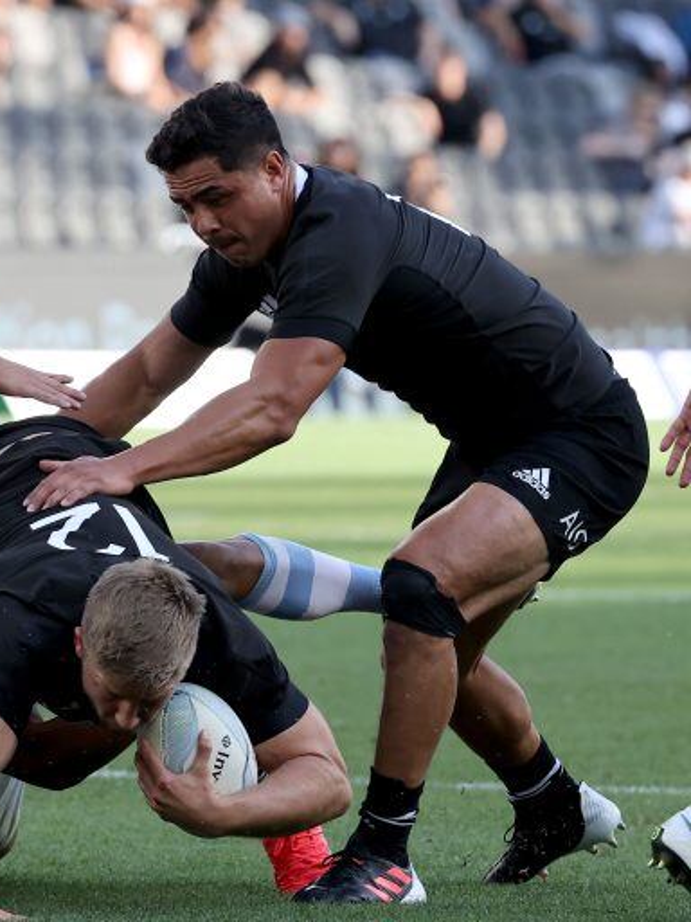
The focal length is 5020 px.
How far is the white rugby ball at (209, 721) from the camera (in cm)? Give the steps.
Edges: (156, 714), (257, 782)
True size ≈ 26.3 cm
Size in pixels = sqrt((257 - 156)^2 + (782 - 714)^2) = 122 px
Distance from the camera = focal length * true size / size in pixels = 5020 * 26.3 / 122 = 1082.2 cm
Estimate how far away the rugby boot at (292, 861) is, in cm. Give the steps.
Edges: (272, 869), (331, 851)
True size ≈ 14.8 cm
Size in pixels = sqrt((331 - 272)^2 + (869 - 851)^2) = 62 px
Distance from the camera = focal length * true size / size in pixels = 5020 * 14.8 / 62 = 1198.3 cm
